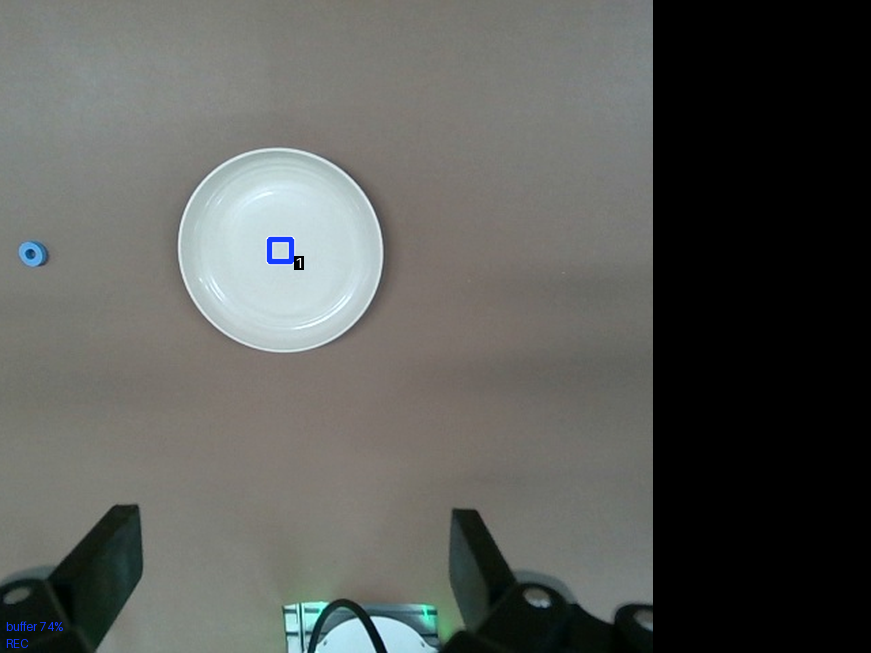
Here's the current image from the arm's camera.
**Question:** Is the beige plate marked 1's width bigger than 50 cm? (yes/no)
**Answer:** no

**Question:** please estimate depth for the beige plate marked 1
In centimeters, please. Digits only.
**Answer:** 52.7

